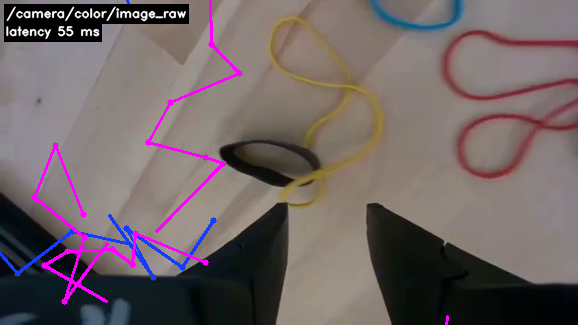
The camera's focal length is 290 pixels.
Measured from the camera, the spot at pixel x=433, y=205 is 17.3 cm away.
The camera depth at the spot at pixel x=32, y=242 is 23.0 cm.
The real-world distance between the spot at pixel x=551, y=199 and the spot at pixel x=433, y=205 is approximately 6.1 cm.
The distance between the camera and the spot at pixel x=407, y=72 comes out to 15.9 cm.
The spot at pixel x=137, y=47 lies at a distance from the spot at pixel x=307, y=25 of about 10.8 cm.
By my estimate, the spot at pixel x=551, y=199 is 16.0 cm from the camera.
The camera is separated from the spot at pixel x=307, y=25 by 16.2 cm.
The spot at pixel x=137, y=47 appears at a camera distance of 18.4 cm.
